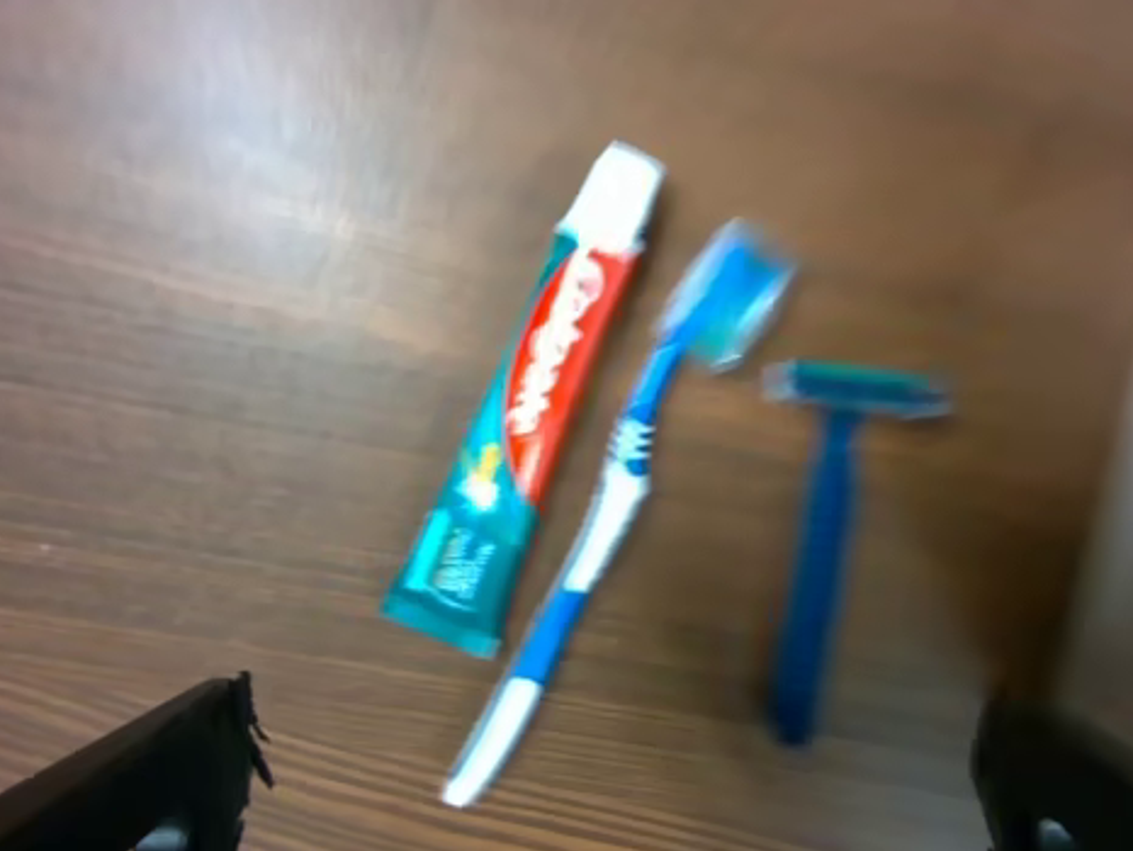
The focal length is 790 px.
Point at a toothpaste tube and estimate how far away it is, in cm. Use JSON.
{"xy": [448, 599], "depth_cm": 22.5}
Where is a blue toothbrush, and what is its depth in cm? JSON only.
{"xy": [723, 302], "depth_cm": 21.4}
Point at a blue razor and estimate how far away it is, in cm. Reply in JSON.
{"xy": [857, 392], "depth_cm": 21.2}
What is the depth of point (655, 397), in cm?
21.6
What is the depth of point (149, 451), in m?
0.229
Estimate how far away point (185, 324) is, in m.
0.223
